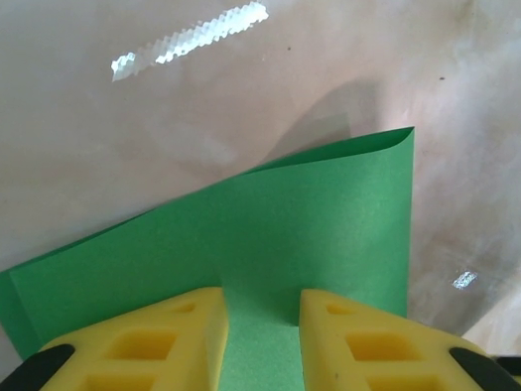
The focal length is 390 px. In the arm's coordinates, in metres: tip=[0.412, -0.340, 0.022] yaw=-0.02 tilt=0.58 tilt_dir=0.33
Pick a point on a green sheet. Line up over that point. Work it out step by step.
Green sheet: pixel (318, 217)
Spot straight below the gripper: (260, 306)
Gap right in the picture ≈ 0.014 m
Gap up in the picture ≈ 0.021 m
Picture right, in the arm's axes = (cos(yaw), sin(yaw)) = (cos(-0.02), sin(-0.02)) = (1.000, -0.020)
Picture up, in the arm's axes = (-sin(yaw), cos(yaw)) = (0.020, 1.000)
Move = gap right · picture right + gap up · picture up = 0.014 · (1.000, -0.020) + 0.021 · (0.020, 1.000) = (0.014, 0.021) m
New position = tip + move = (0.412, -0.340) + (0.014, 0.021) = (0.426, -0.319) m
Length of the move = √(0.014² + 0.021²) = 0.025 m
Lined up before the move (within 0.02 m)? 0.025 ≥ 0.02, so no
